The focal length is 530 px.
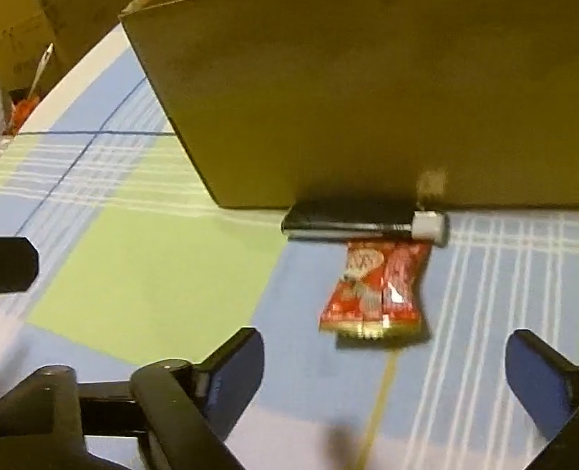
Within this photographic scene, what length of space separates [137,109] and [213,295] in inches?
8.92

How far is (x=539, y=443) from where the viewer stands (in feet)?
0.552

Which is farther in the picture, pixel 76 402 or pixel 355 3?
pixel 355 3

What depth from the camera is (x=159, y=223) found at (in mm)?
318

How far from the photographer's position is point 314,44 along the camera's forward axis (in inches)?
7.99

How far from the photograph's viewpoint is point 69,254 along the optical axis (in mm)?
326

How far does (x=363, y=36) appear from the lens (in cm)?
19.3

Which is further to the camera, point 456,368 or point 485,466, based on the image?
point 456,368

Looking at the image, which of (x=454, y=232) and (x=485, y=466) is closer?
(x=485, y=466)

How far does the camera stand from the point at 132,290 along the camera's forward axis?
0.286 meters

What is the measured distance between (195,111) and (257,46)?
0.179ft

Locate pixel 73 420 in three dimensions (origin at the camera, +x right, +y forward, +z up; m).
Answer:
(-0.034, 0.074, -0.028)

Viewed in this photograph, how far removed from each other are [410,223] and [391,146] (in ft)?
0.127

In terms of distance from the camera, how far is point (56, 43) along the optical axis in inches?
42.65

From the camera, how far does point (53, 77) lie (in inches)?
44.47

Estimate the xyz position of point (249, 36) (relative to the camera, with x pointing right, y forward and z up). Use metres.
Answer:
(-0.018, 0.209, 0.080)

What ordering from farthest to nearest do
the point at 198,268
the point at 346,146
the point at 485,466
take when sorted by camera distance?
the point at 198,268, the point at 346,146, the point at 485,466

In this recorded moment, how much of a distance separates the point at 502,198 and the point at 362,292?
8.3cm

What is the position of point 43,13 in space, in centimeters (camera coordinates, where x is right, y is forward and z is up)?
(-56.8, 103.2, 47.4)

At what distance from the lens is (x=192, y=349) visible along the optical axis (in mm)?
247

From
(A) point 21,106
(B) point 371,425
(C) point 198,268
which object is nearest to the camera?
(B) point 371,425

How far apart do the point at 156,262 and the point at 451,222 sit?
0.529 ft

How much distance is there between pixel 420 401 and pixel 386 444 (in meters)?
0.022
